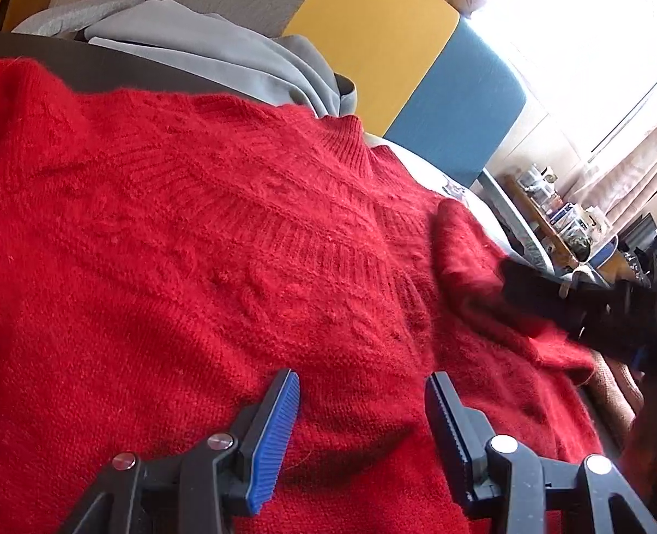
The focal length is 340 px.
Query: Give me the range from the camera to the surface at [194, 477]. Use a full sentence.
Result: Seen from the camera, the surface at [194, 477] lies at a depth of 6 centimetres.
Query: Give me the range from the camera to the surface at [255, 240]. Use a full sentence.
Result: Seen from the camera, the surface at [255, 240] lies at a depth of 16 centimetres.
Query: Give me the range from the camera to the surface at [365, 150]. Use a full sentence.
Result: Seen from the camera, the surface at [365, 150] lies at a depth of 31 centimetres.
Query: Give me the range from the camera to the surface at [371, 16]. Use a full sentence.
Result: Seen from the camera, the surface at [371, 16] lies at a depth of 66 centimetres.
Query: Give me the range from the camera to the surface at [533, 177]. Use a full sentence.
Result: Seen from the camera, the surface at [533, 177] lies at a depth of 121 centimetres.
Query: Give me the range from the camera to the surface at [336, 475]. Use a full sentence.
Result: Seen from the camera, the surface at [336, 475] lies at a depth of 10 centimetres.
